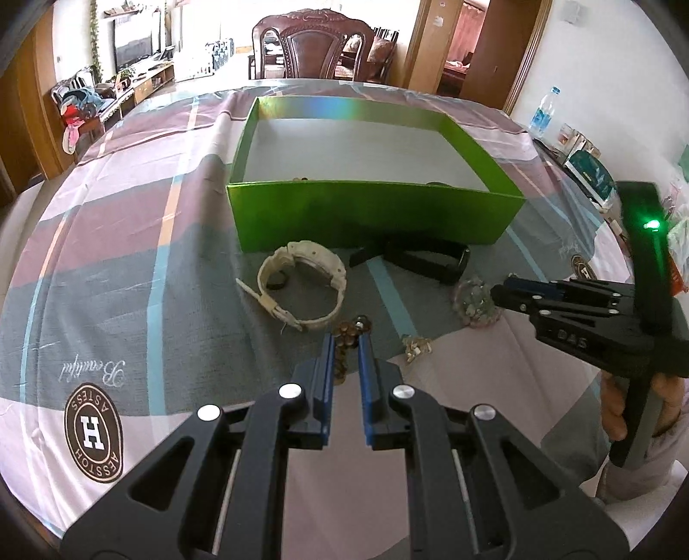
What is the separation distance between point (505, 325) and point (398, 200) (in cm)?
15.2

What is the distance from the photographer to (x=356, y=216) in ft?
0.670

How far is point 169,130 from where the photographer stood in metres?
0.341

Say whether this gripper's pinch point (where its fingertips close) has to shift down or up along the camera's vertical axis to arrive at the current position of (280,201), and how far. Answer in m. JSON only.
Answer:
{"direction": "up", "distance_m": 0.086}

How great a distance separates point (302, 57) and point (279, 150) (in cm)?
74.5

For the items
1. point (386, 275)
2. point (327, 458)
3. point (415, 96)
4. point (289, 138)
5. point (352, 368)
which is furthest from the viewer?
point (415, 96)

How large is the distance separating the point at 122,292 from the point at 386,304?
0.770 feet

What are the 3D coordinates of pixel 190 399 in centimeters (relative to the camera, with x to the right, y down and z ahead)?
(-10.3, 8.5, 14.1)

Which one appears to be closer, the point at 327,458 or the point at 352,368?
the point at 327,458

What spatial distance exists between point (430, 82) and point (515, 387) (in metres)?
2.388

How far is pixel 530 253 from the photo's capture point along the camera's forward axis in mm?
281

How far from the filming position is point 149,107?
0.418 meters

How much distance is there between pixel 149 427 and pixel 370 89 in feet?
2.470

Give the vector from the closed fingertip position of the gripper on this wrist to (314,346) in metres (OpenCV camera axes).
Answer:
(-0.021, 0.017, 0.050)

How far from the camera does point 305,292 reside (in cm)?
20.5

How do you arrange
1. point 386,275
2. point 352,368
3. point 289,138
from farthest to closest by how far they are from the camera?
point 289,138, point 386,275, point 352,368

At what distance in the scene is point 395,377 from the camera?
0.085 metres

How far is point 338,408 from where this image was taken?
158 millimetres

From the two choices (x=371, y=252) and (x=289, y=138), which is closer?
(x=371, y=252)

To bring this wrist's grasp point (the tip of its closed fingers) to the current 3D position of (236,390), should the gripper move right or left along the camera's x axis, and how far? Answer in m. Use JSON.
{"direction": "left", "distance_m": 0.071}

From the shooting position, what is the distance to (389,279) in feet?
0.738

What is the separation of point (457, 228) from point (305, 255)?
14.9 cm

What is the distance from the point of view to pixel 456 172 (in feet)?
1.081

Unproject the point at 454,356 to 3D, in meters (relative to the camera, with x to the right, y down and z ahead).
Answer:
(0.087, 0.065, 0.190)

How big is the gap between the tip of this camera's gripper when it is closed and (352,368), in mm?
54

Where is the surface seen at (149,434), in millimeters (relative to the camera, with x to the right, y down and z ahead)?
(-134, 110, 119)
